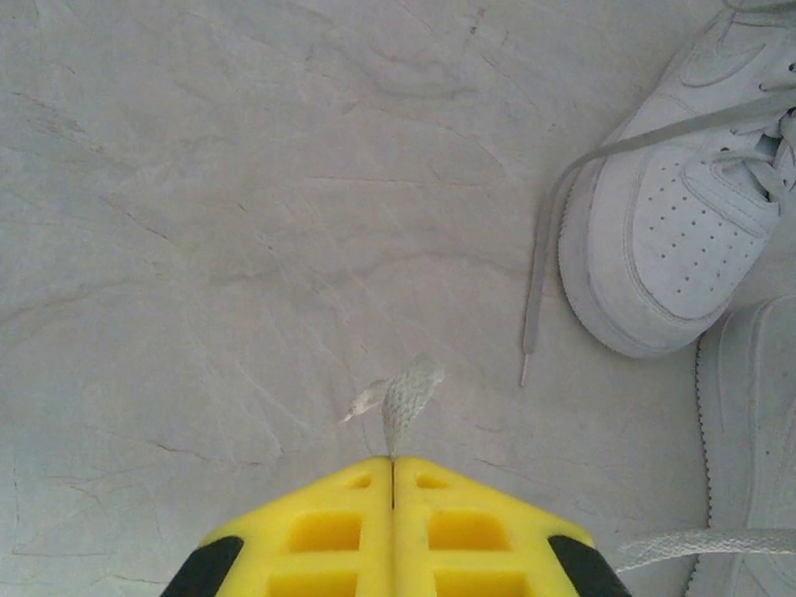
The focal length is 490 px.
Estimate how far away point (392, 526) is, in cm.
6.7
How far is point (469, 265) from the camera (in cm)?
27.3
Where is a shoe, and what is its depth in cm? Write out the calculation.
Position in the image: (669, 220)
Edges: (621, 125), (776, 222)
Span in the image = √((776 - 621)² + (222 - 125)²) = 183 px
True span ≈ 9.7 cm
Distance = focal length × true span / span in the image = 490 × 9.7 / 183 = 26.0 cm
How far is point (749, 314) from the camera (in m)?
0.28
